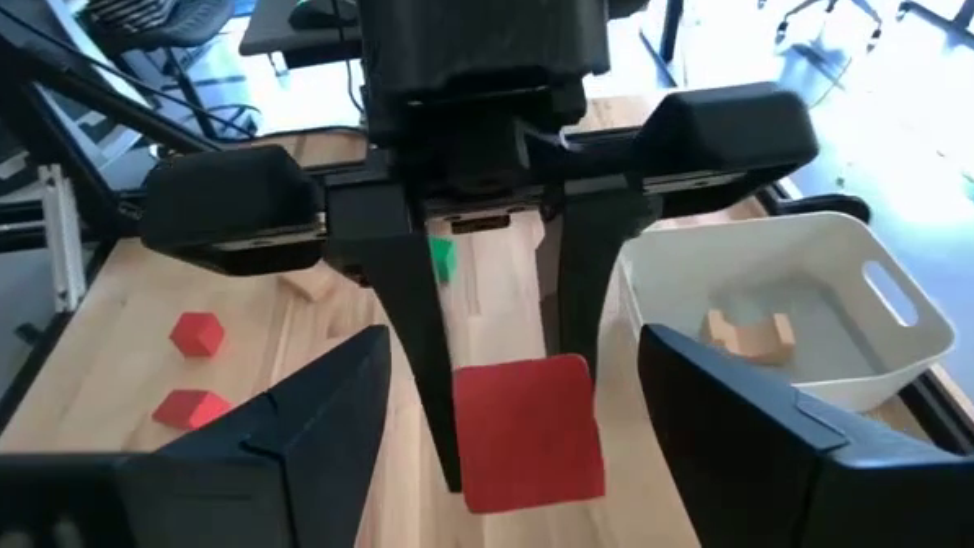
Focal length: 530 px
Check the distance from my fingertips to the red block at x=527, y=426. Round it. Answer: Approximately 3cm.
